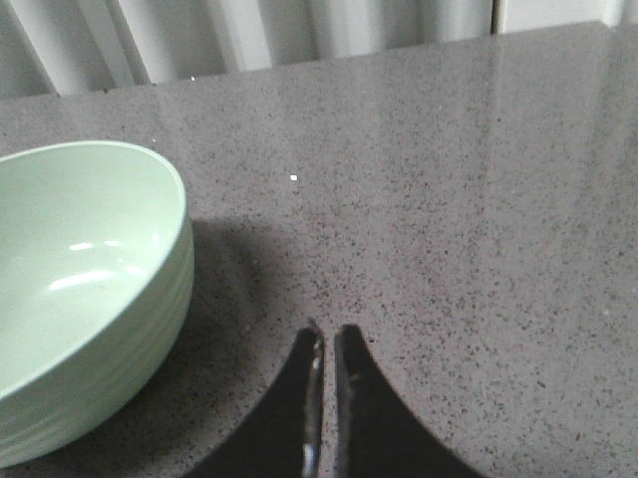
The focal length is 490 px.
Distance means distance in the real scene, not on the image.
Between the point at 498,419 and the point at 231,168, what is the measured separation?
0.984 feet

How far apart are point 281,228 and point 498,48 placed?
34.9 centimetres

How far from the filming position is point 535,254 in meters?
0.31

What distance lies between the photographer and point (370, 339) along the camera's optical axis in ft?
0.92

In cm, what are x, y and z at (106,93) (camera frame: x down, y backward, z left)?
(-16.9, -61.2, 27.0)

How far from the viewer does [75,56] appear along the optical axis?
0.61 meters

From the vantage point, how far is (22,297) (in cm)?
31.9

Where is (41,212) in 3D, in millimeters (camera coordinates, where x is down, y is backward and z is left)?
(-10, -322, 184)

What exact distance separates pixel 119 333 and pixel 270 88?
1.354 feet

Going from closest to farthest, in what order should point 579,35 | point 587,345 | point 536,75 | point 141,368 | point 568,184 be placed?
point 141,368, point 587,345, point 568,184, point 536,75, point 579,35

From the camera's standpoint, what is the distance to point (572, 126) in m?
0.41

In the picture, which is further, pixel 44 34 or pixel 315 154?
pixel 44 34

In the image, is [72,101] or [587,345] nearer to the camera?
[587,345]

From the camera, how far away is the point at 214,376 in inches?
10.81

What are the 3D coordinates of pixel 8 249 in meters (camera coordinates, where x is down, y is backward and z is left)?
(0.014, -0.320, 0.204)

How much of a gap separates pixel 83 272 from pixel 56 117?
0.33m

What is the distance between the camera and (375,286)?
0.31m

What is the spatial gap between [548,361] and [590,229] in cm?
11.0

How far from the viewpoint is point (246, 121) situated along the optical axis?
0.50m

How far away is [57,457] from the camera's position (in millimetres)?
251

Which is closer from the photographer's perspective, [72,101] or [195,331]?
[195,331]

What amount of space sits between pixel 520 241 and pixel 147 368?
0.773 feet

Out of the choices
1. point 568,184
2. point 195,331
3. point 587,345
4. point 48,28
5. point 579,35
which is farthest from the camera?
point 48,28
